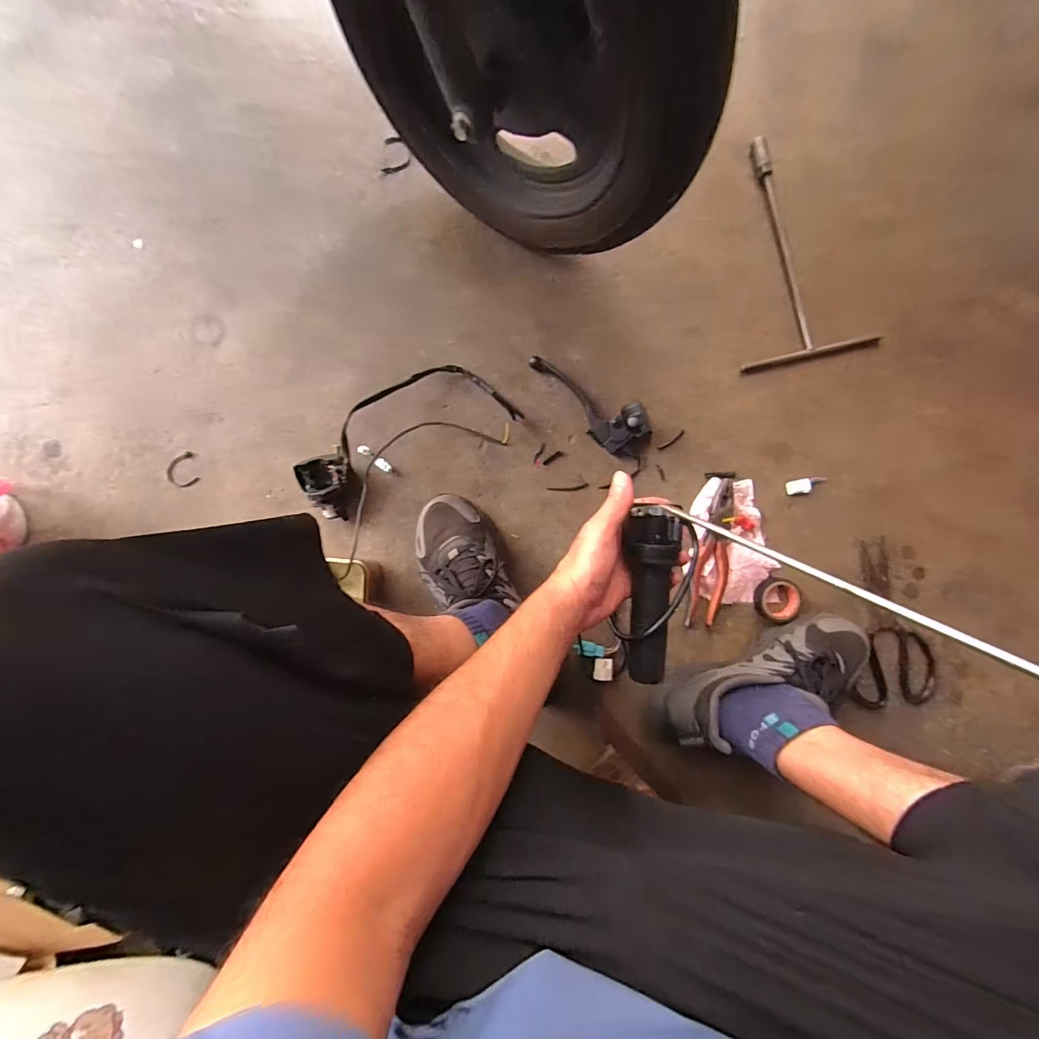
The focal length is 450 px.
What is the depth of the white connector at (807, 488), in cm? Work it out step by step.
Edge pixels: (784, 488), (825, 481)
Real span across the view ~ 5.6 cm
Span in the image = sqrt((825 - 784)**2 + (488 - 481)**2) = 42 px
Depth = focal length * real span / span in the image = 450 * 5.6 / 42 = 60.0 cm
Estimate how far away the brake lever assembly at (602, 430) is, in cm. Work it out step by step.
Edge pixels: (528, 365), (650, 422)
Real span across the view ~ 17.4 cm
Span in the image = sqrt((650 - 528)**2 + (422 - 365)**2) = 135 px
Depth = focal length * real span / span in the image = 450 * 17.4 / 135 = 58.0 cm
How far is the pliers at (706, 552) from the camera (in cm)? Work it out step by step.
Edge pixels: (732, 477), (705, 626)
Real span across the view ~ 20.0 cm
Span in the image = sqrt((732 - 705)**2 + (626 - 477)**2) = 151 px
Depth = focal length * real span / span in the image = 450 * 20.0 / 151 = 59.6 cm
